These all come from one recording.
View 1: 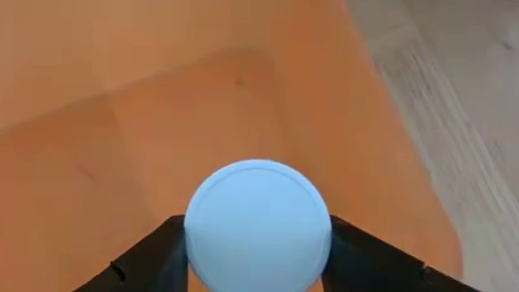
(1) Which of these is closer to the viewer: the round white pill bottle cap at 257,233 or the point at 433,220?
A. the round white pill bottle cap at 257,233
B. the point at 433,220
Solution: A
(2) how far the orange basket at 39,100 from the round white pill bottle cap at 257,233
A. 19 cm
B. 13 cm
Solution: B
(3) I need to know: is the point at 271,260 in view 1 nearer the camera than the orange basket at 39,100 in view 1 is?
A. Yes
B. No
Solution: A
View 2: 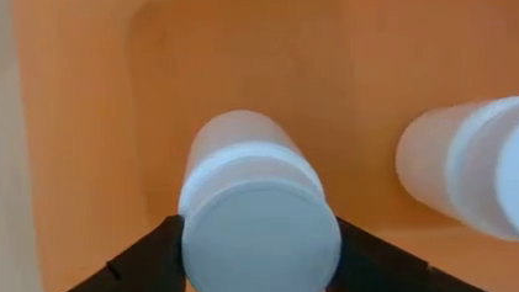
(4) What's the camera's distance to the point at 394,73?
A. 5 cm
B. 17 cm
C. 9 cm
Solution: B
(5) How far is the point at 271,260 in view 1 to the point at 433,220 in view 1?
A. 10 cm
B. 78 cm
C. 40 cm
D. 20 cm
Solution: A
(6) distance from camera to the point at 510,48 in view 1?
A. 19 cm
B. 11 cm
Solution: A
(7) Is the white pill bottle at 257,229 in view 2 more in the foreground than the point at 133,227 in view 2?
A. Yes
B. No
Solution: A
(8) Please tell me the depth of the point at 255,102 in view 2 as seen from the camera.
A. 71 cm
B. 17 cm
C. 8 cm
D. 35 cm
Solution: B
